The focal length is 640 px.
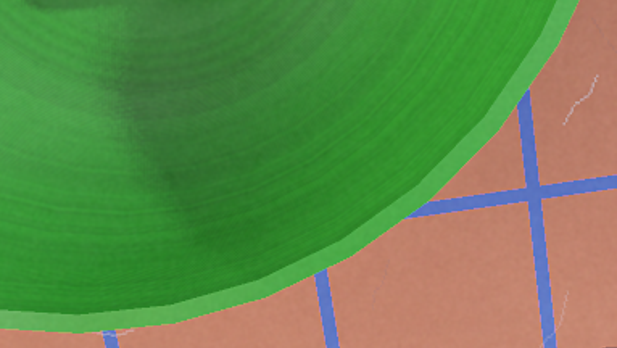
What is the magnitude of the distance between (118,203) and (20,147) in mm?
24

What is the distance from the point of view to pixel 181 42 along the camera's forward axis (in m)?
0.139

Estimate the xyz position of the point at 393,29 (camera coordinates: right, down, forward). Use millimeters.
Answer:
(16, -27, 122)

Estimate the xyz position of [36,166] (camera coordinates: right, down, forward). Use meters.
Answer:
(-0.051, -0.001, 0.130)

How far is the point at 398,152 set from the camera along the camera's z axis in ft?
0.347

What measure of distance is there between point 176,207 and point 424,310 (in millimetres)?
60

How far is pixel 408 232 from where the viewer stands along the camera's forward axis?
14.2 centimetres

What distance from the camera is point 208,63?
0.138 m

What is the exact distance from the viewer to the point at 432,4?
0.385 feet

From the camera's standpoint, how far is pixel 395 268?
14.3 centimetres

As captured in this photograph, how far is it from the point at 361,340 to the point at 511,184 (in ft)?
0.162

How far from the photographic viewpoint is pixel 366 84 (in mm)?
121

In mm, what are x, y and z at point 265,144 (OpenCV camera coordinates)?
(-8, -6, 126)

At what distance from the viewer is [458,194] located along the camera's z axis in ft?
0.459

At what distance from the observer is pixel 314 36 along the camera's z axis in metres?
0.133
